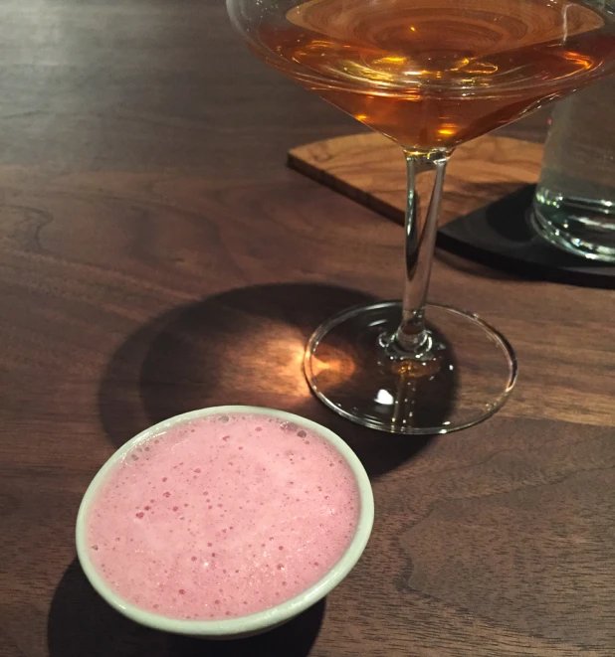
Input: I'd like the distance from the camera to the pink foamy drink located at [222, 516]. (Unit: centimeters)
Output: 30.6
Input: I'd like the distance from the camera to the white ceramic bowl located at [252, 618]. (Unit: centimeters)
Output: 27.9
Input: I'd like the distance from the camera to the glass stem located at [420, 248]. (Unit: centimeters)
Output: 38.1
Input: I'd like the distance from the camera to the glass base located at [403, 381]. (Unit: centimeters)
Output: 38.7
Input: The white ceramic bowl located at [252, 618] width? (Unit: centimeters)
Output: 7.3
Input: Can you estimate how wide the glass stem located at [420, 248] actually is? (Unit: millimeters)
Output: 9
